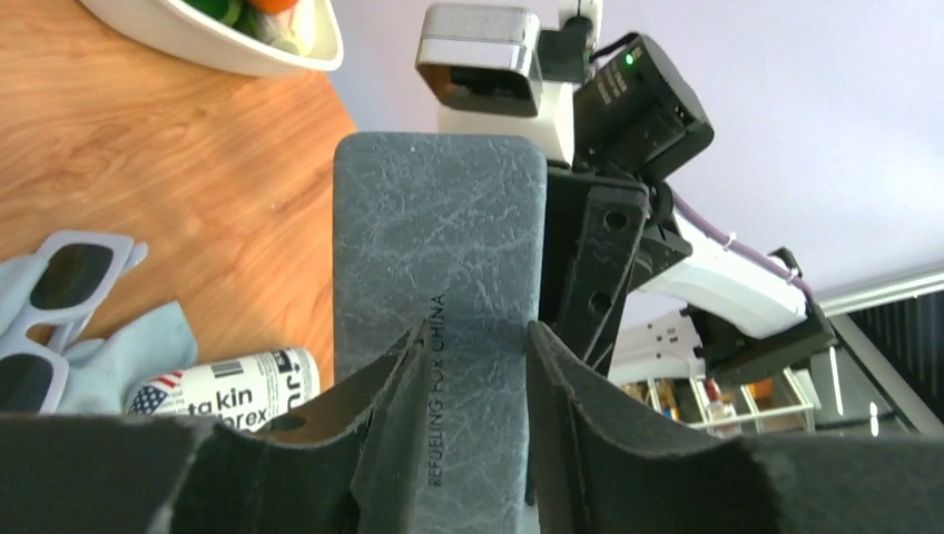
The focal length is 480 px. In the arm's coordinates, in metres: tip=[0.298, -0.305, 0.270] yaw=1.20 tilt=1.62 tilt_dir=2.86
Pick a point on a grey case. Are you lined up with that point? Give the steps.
Grey case: at (441, 195)
Going straight down, the gripper lands at: (476, 327)
Offset right in the picture ≈ -0.035 m
Offset up in the picture ≈ 0.021 m
Picture right, in the arm's axes = (cos(yaw), sin(yaw)) = (cos(1.20), sin(1.20)) = (0.362, 0.932)
Picture up, in the arm's axes = (-sin(yaw), cos(yaw)) = (-0.932, 0.362)
Move = offset right × picture right + offset up × picture up = -0.035 × (0.362, 0.932) + 0.021 × (-0.932, 0.362) = (-0.032, -0.025) m
Target = tip + move = (0.298, -0.305) + (-0.032, -0.025) = (0.266, -0.330) m
Distance to move = √((-0.032)² + (-0.025)²) = 0.041 m
Lined up (within 0.02 m)? 0.041 ≥ 0.02, so no
